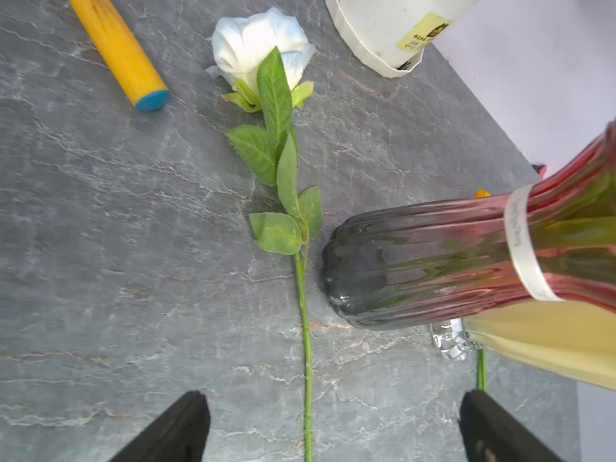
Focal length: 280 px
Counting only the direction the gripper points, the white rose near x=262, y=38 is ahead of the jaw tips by 19 cm.
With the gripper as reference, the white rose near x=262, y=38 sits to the left.
